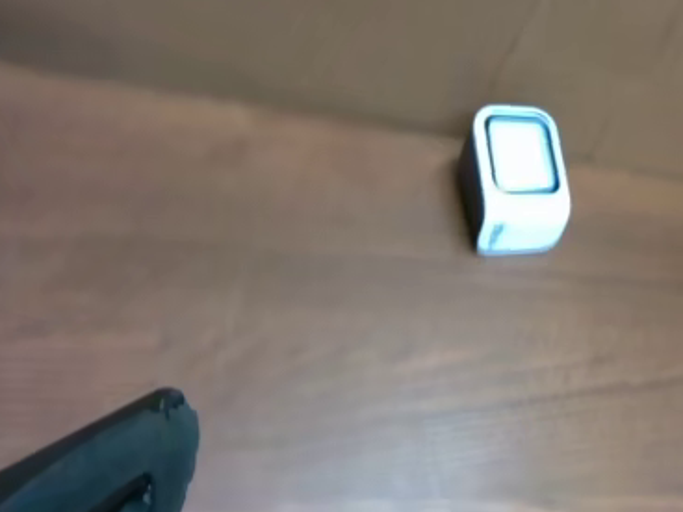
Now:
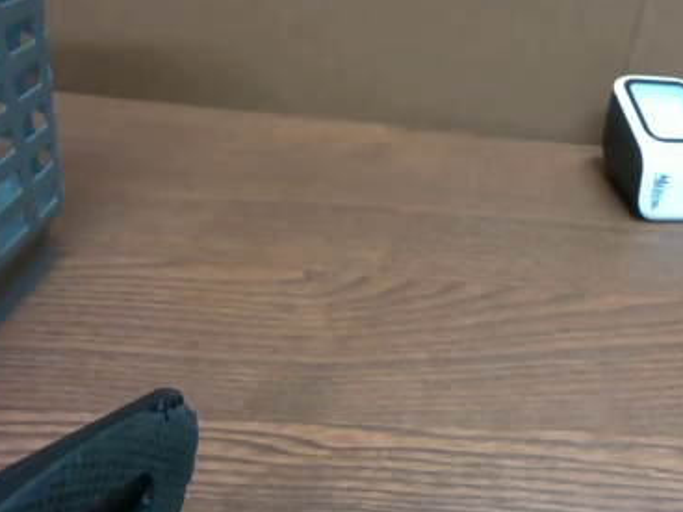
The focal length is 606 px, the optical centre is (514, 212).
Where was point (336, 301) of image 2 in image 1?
[191, 373]
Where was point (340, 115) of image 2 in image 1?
[197, 86]
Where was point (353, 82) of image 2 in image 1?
[210, 59]
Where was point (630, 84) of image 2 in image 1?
[489, 121]
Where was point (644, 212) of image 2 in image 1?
[482, 252]
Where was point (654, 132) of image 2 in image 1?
[500, 183]
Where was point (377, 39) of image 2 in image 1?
[237, 25]
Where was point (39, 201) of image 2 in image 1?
out of view
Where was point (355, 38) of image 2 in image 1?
[211, 20]
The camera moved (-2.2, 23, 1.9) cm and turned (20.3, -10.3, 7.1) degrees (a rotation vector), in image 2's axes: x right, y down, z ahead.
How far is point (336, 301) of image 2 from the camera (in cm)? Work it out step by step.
Same point in image 1: (191, 373)
Lens distortion: small
With the camera's turn undone = (191, 373) rotated by (-20.3, 10.3, -7.1) degrees = (314, 653)
Shift in y = 653 - 301 = 352 px
Pixels from centre = 653 - 212 = 441 px
Depth = (focal length · move down - pixels from centre · move ahead) / shift = (606 · 23 - 441 · 1.9) / 352 = (13938 - 837.9) / 352 = 13100.1 / 352 = 37.2 cm
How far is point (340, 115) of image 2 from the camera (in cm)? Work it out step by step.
Same point in image 1: (197, 86)
Lens distortion: small
With the camera's turn undone = (197, 86) rotated by (-20.3, 10.3, -7.1) degrees = (326, 335)
Shift in y = 335 - 115 = 220 px
Pixels from centre = 335 - 212 = 123 px
Depth = (focal length · move down - pixels from centre · move ahead) / shift = (606 · 23 - 123 · 1.9) / 220 = (13938 - 233.7) / 220 = 13704.3 / 220 = 62.3 cm
